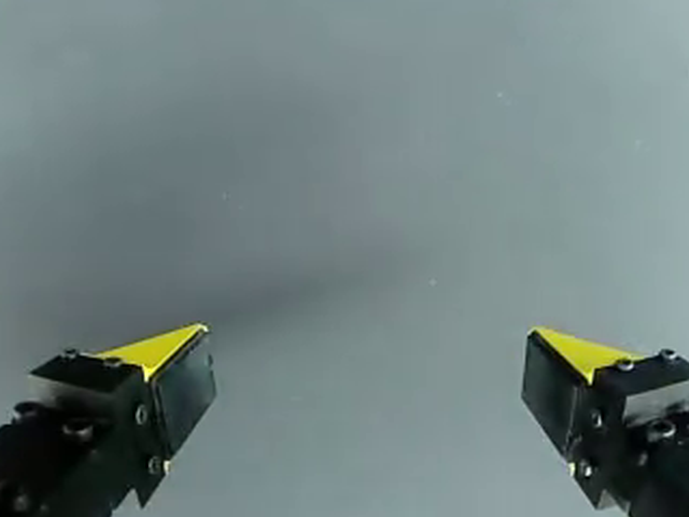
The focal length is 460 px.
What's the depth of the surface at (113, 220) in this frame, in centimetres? 23.0 centimetres
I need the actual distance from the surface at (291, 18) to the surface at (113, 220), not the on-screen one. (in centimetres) 15.2 centimetres
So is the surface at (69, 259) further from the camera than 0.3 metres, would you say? no
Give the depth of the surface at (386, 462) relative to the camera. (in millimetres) 247 millimetres
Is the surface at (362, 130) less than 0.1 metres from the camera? no
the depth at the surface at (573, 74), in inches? 9.6 inches
